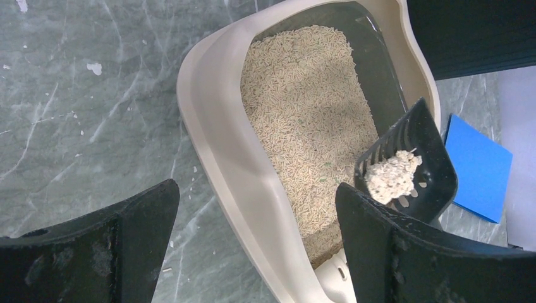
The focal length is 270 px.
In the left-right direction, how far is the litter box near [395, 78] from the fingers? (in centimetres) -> right 17.2 cm
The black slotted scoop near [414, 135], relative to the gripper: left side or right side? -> right
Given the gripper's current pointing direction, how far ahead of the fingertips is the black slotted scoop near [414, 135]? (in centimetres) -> around 9.2 cm
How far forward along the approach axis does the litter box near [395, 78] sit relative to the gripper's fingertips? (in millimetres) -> around 221 mm
